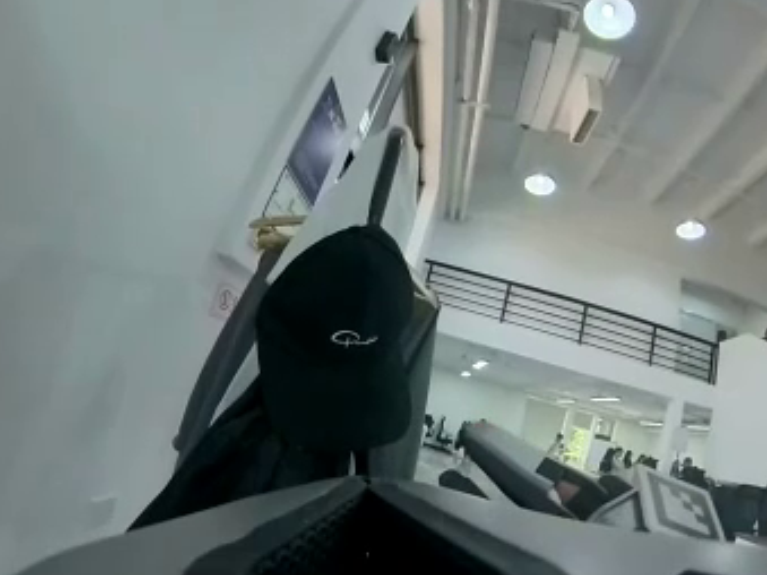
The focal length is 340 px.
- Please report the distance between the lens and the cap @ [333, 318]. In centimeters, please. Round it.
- The camera is 33 cm from the cap @ [333, 318].
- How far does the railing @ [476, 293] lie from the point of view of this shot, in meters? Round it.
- Around 6.48 m.
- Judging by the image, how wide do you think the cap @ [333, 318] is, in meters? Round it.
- Looks like 0.15 m.
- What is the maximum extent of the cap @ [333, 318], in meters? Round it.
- 0.22 m or so.
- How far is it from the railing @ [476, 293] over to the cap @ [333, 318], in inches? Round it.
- The distance is about 257 in.
